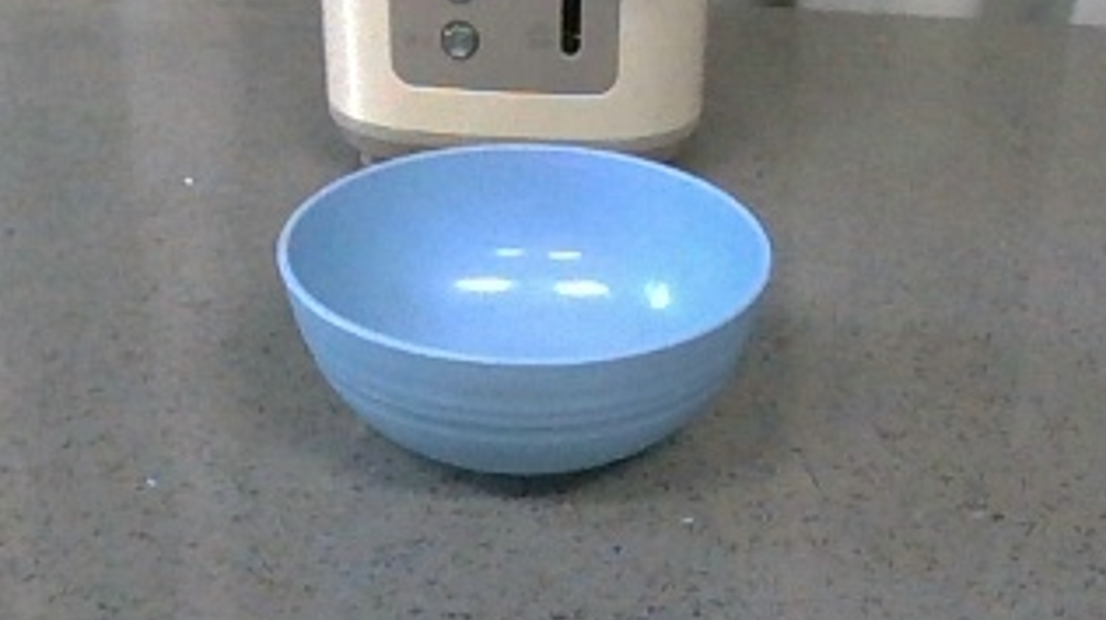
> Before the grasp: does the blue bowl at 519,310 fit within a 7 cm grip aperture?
No.
